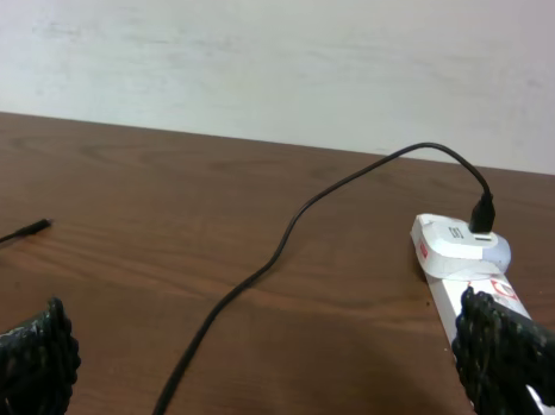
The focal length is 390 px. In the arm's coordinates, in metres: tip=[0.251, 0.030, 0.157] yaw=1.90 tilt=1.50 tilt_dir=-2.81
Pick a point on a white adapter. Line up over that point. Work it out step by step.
White adapter: at (460, 255)
Where the gripper would land: below the image
Gap right in the image ≈ 0.169 m
Gap up in the image ≈ 0.188 m
Image right, in the arm's axes = (cos(yaw), sin(yaw)) = (cos(1.90), sin(1.90)) = (-0.323, 0.946)
Image up, in the arm's axes = (-sin(yaw), cos(yaw)) = (-0.946, -0.323)
Move = gap right × image right + gap up × image up = 0.169 × (-0.323, 0.946) + 0.188 × (-0.946, -0.323) = (-0.232, 0.099) m
New position = tip + move = (0.251, 0.030) + (-0.232, 0.099) = (0.019, 0.129) m
Distance to move = √((-0.232)² + 0.099²) = 0.252 m
Lined up before the move (within 0.02 m)? 0.252 ≥ 0.02, so no
